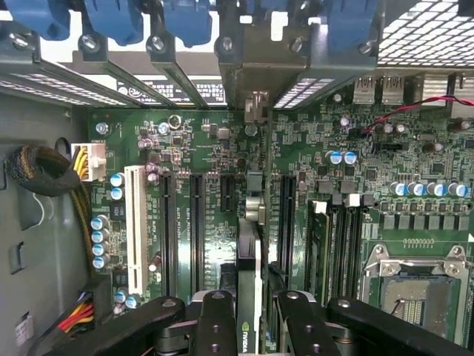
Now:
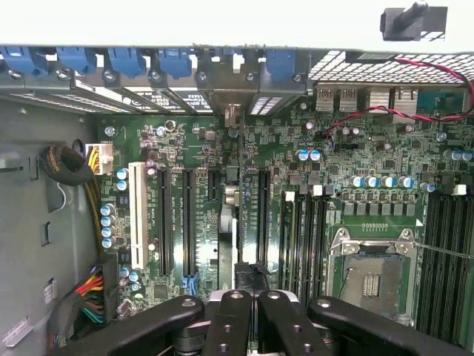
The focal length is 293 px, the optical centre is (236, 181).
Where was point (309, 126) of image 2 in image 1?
[344, 122]
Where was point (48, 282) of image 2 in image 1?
[22, 317]
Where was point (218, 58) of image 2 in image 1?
[250, 19]
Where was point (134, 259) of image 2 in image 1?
[131, 282]
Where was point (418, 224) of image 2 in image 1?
[470, 240]
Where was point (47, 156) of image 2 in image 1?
[17, 160]
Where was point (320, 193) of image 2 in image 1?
[357, 204]
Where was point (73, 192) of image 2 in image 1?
[56, 202]
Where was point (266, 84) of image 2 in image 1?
[319, 56]
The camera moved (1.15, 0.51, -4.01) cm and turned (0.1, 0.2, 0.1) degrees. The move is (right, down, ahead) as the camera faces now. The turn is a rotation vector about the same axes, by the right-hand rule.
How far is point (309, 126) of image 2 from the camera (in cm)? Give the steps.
Same point in image 1: (344, 122)
Lens distortion: small
Without the rotation = (344, 122) rotated by (-0.1, -0.2, -0.1) degrees = (343, 122)
Disparity in x = 343 - 309 = 34 px
Pixels from centre = 343 - 236 = 107 px
Depth = (focal length × move right - pixels from centre × move ahead) / disparity = (293 × 1.15 - 107 × (-4.01)) / 34 = (336.95 - (-429.07)) / 34 = 766.02 / 34 = 22.5 cm
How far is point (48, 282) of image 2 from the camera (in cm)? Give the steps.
Same point in image 1: (22, 317)
Lens distortion: small
Without the rotation = (22, 317) rotated by (-0.1, -0.2, -0.1) degrees = (20, 318)
Disparity in y = 318 - 282 = 36 px
Pixels from centre = 318 - 181 = 137 px
Depth = (focal length × move down - pixels from centre × move ahead) / disparity = (293 × 0.51 - 137 × (-4.01)) / 36 = (149.43 - (-549.37)) / 36 = 698.8 / 36 = 19.4 cm
